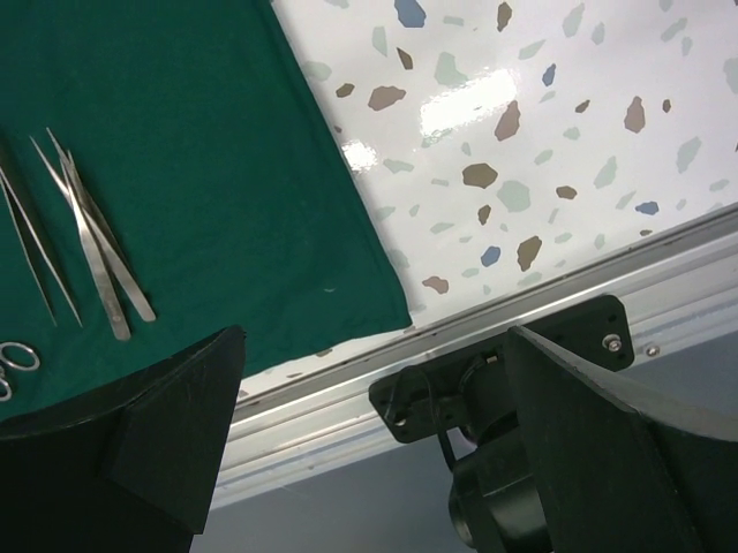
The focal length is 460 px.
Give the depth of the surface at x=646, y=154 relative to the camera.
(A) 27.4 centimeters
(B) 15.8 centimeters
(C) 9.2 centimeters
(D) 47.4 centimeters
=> (A) 27.4 centimeters
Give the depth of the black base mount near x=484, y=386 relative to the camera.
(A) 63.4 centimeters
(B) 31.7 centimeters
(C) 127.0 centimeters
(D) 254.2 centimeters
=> (B) 31.7 centimeters
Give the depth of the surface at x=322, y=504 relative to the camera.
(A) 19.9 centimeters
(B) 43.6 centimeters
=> (B) 43.6 centimeters
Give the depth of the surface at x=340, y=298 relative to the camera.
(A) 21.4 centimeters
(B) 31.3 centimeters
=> (B) 31.3 centimeters
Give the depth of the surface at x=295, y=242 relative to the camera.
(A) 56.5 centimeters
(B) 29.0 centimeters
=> (B) 29.0 centimeters
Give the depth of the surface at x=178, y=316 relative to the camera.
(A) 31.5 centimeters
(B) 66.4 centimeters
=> (A) 31.5 centimeters
